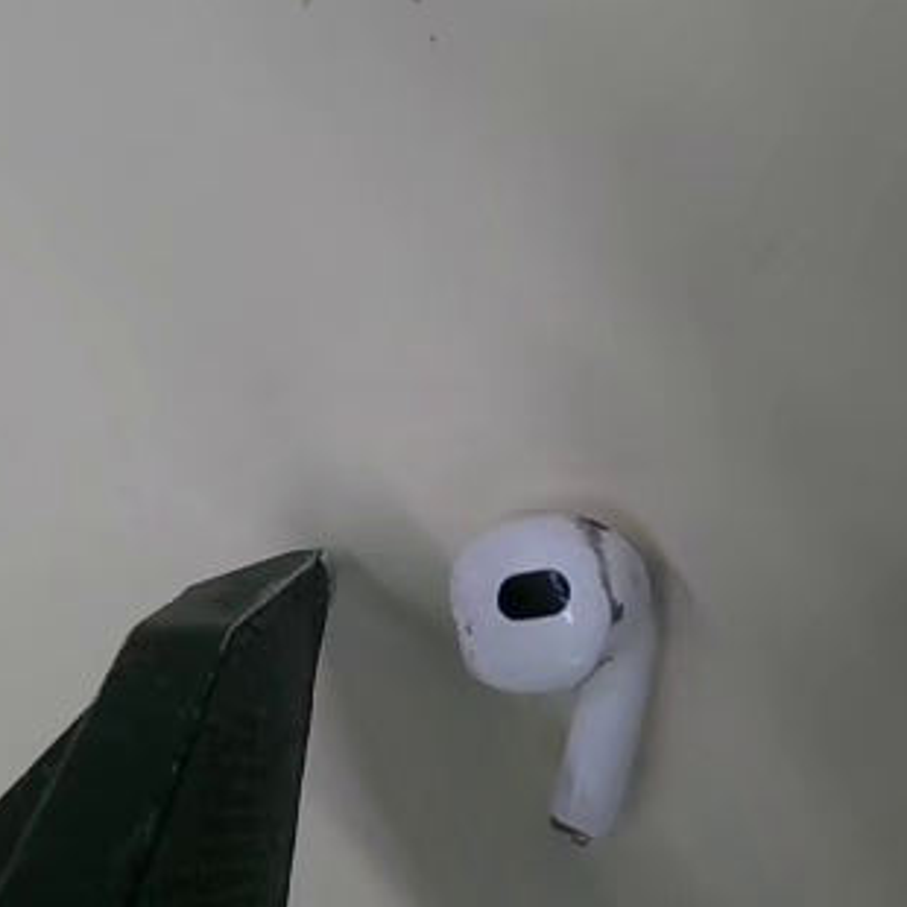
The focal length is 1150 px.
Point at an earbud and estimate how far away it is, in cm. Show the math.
Position in the image: (551, 592)
Edge pixels: (534, 516), (605, 836)
Apparent span = sqrt((605 - 534)**2 + (836 - 516)**2) = 328 px
True span ~ 3.1 cm
Distance = focal length * true span / apparent span = 1150 * 3.1 / 328 = 10.9 cm
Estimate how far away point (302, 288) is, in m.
0.105
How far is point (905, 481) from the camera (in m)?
0.103
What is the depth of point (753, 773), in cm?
10.9
